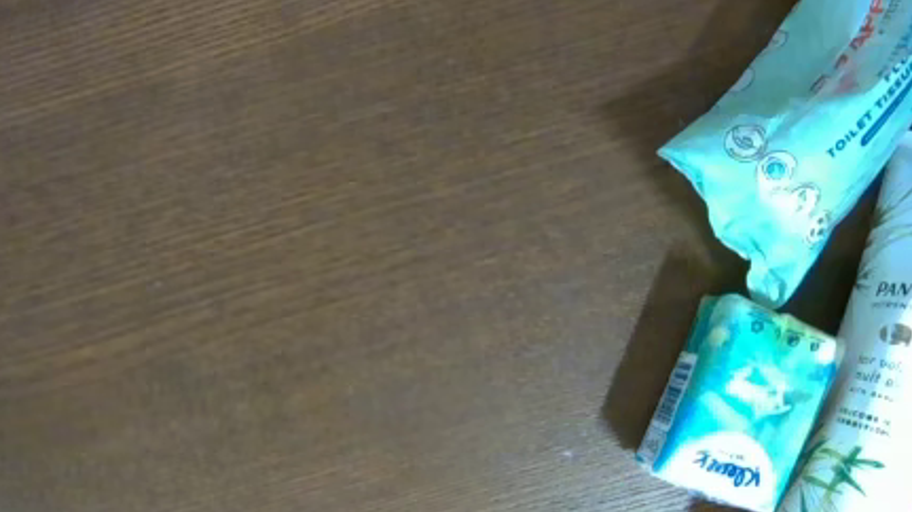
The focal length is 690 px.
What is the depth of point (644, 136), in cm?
28.0
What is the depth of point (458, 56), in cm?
27.5
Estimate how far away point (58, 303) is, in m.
0.282
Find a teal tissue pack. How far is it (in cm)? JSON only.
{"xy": [752, 373], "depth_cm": 26.0}
